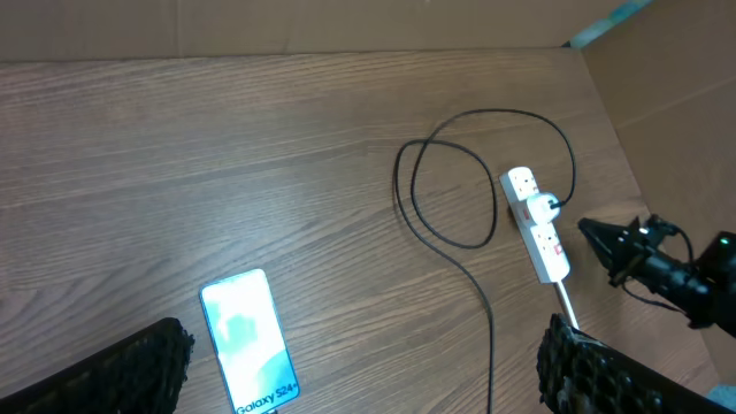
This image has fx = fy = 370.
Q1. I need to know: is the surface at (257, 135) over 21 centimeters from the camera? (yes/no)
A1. yes

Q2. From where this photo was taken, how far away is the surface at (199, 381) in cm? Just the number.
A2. 41.2

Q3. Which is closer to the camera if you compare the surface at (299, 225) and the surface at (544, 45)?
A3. surface at (299, 225)

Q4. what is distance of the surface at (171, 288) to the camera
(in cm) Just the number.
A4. 42.4

